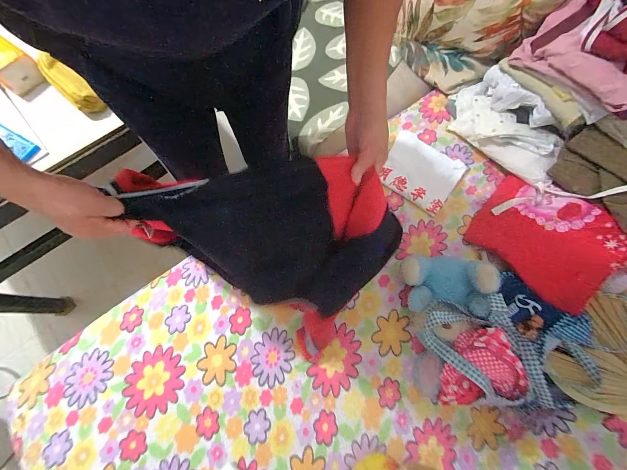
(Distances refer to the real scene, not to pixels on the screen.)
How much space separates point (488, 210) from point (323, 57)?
0.731m

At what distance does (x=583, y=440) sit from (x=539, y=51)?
859 millimetres

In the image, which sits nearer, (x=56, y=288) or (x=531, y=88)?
(x=531, y=88)

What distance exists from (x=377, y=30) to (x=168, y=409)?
2.602ft

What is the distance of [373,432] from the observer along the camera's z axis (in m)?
0.582

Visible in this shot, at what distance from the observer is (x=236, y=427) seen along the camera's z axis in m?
0.585

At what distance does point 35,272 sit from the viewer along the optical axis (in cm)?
108.8

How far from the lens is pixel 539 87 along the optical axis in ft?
2.247

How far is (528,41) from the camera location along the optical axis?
0.691 m

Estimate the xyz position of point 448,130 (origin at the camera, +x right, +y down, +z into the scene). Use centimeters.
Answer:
(41.3, -32.1, 82.6)

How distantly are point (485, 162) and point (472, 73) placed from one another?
277 mm

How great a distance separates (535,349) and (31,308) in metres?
1.444

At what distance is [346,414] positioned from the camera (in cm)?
59.1

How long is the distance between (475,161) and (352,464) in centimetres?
84.1

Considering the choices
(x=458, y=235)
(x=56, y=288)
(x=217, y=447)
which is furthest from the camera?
(x=56, y=288)

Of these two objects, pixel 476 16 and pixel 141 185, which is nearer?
pixel 141 185

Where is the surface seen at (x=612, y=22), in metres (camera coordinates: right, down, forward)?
(0.636, -0.452, 0.575)

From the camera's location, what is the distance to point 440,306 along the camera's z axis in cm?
60.5

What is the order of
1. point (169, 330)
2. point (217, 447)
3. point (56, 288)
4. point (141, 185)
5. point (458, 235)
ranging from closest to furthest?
point (141, 185) < point (217, 447) < point (169, 330) < point (458, 235) < point (56, 288)

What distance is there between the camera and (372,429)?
583 millimetres

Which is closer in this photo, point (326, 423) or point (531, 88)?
point (326, 423)

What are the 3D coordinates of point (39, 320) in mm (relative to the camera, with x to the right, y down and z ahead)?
(-1042, 323, 1025)

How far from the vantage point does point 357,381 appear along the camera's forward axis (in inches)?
24.19
